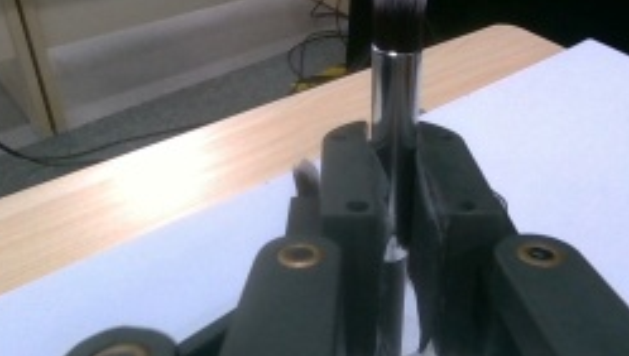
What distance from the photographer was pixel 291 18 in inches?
80.23

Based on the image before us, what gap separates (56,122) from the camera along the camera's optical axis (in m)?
1.443

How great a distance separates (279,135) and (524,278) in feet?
1.212

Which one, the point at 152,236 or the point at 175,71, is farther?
the point at 175,71

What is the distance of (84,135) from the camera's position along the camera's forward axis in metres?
1.490

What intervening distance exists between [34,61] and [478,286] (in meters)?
1.435

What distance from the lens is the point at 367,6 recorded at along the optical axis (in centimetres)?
137.6

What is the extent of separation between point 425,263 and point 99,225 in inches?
11.90

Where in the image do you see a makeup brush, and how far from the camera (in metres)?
(397,21), 0.082 metres

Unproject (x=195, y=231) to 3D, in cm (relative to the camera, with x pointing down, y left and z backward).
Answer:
(3.0, 6.7, -31.9)

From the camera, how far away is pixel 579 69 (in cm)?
49.4

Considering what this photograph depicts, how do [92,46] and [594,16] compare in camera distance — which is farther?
[92,46]

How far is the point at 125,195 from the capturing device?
36.8 cm

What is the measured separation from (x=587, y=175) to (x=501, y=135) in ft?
0.218

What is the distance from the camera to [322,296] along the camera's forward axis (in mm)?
63

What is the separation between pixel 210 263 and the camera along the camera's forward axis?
0.302m

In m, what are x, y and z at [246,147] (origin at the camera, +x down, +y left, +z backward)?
(-0.023, 0.051, -0.413)

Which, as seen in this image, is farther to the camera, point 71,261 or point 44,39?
point 44,39
